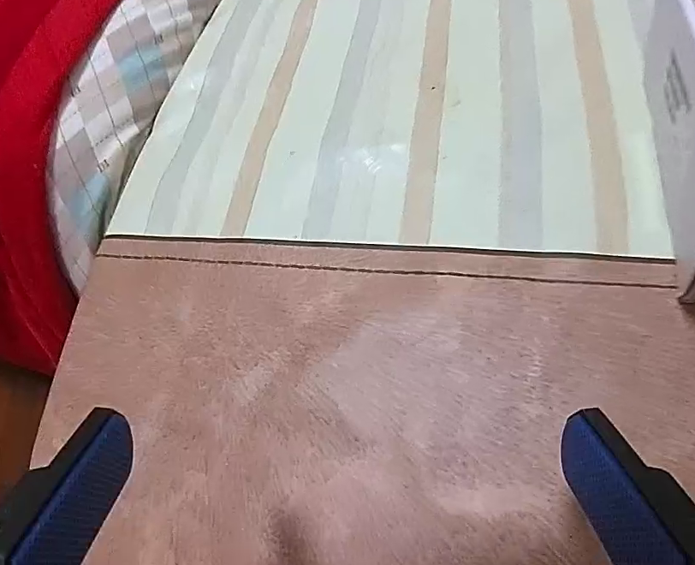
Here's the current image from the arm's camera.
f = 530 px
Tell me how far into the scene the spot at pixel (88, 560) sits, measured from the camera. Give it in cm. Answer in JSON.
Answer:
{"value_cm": 18.3}
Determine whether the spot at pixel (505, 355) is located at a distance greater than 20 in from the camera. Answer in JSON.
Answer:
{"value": false}
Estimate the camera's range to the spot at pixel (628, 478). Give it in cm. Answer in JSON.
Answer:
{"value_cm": 8.1}
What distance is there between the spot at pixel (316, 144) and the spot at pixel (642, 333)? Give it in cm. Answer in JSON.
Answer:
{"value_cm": 16.4}
